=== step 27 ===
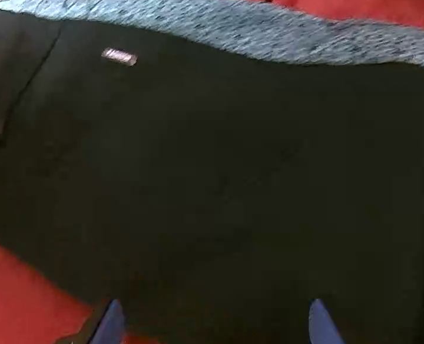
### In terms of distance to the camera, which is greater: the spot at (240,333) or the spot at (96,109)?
the spot at (96,109)

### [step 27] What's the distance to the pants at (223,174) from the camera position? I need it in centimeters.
~18.7 cm

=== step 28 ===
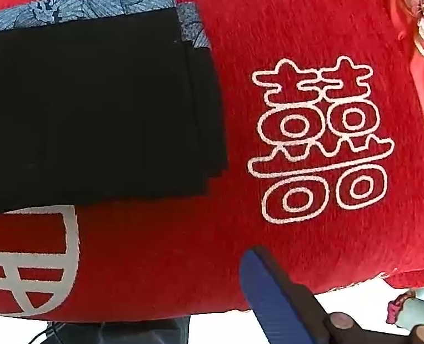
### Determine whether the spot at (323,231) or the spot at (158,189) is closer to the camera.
the spot at (158,189)

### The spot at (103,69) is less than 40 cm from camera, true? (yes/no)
yes

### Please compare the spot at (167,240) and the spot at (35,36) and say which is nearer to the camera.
the spot at (35,36)

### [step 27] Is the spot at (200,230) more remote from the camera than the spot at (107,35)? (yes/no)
no

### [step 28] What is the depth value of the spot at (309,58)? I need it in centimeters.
~37.0 cm

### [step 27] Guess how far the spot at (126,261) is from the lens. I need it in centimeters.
~18.2 cm

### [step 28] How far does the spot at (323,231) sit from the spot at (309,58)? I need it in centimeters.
~19.1 cm

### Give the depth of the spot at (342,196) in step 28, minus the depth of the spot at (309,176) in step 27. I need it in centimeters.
18.8 cm

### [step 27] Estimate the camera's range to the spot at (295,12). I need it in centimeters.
~19.3 cm

